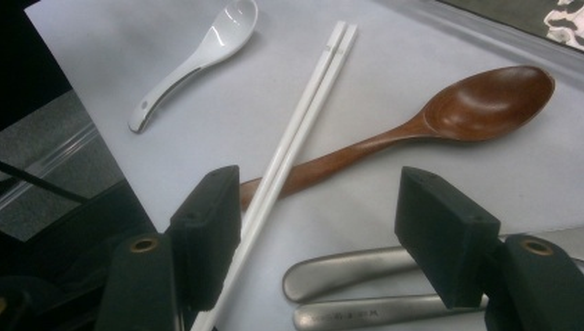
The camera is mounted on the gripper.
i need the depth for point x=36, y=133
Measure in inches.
48.0 in.
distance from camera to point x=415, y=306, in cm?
Maybe 13.2 cm.
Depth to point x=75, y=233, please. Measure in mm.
It's about 324 mm away.
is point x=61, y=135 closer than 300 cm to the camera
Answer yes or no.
Yes
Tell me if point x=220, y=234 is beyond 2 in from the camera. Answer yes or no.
Yes
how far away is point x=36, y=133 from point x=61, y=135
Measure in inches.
The distance is about 4.9 in.
